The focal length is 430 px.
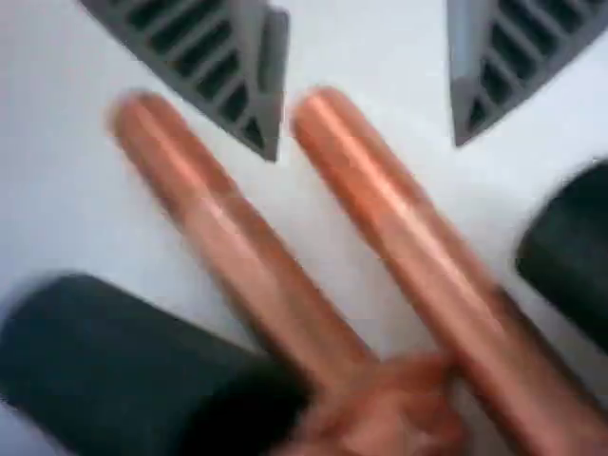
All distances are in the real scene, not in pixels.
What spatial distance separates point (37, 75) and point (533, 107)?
0.133 m

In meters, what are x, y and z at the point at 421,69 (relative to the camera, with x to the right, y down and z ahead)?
(0.033, -0.040, 0.113)

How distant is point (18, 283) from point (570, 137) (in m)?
0.173

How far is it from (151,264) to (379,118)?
8.2 centimetres

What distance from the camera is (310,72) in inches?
4.47

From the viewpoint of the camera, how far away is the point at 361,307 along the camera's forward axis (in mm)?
143

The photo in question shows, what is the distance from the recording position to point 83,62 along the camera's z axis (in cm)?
11.3

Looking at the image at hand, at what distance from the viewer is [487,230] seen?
5.18 inches

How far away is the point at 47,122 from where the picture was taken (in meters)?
0.120

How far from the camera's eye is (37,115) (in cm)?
11.9

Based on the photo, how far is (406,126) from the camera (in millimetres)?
119

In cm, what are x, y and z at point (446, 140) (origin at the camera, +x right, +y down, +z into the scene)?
(4.2, -2.3, 12.0)

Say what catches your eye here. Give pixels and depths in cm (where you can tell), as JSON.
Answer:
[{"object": "white sheet", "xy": [57, 189], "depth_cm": 12.7}, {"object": "loose black sleeve", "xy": [124, 370]}]

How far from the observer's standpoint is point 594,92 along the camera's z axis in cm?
11.5

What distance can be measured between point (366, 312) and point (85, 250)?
0.301 ft
